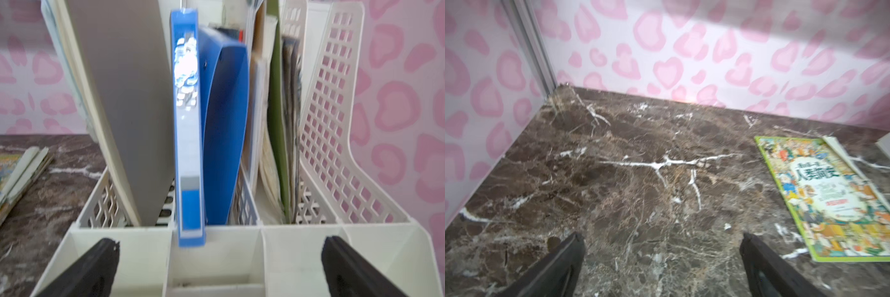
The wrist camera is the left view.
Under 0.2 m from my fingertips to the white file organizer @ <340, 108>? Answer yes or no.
No

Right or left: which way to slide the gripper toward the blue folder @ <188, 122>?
Left

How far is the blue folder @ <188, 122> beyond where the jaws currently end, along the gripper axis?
7.3 cm

